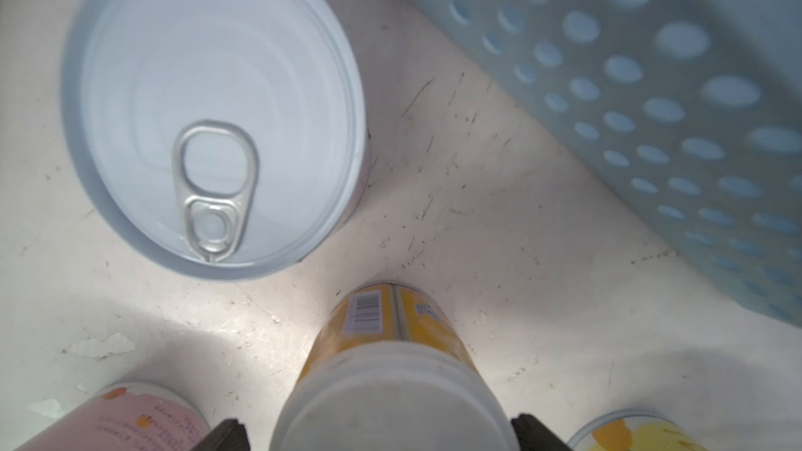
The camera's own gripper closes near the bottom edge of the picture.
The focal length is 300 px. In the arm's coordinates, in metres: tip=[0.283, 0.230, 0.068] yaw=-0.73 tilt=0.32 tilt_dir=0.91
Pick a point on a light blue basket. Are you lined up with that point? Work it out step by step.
Light blue basket: at (667, 86)
Where the gripper would land: (376, 433)
Offset right in the image ≈ 0.073 m
Offset up in the image ≈ 0.095 m
Image right, in the arm's axes = (cos(yaw), sin(yaw)) = (cos(-0.73), sin(-0.73)) = (0.745, -0.667)
Image up, in the arm's axes = (-sin(yaw), cos(yaw)) = (0.667, 0.745)
Move = offset right × image right + offset up × image up = 0.073 × (0.745, -0.667) + 0.095 × (0.667, 0.745) = (0.118, 0.022) m
Goal = tip + move = (0.283, 0.230) + (0.118, 0.022) = (0.401, 0.252) m
Length of the move = √(0.118² + 0.022²) = 0.120 m
Lined up (within 0.02 m)? 0.120 ≥ 0.02, so no
